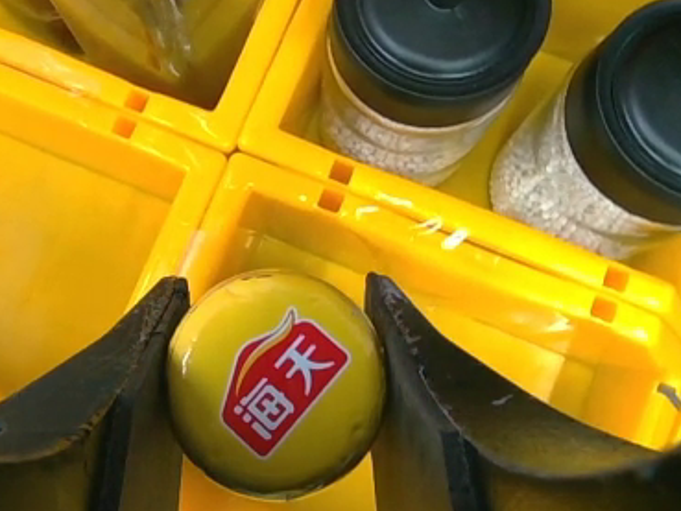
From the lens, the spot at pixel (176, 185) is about 25.2 centimetres away.
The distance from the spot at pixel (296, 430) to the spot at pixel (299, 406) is 0.3 centimetres.
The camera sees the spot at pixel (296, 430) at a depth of 10.5 centimetres.
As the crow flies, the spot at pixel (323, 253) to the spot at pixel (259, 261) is 2.7 centimetres.
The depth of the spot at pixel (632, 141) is 19.9 centimetres.
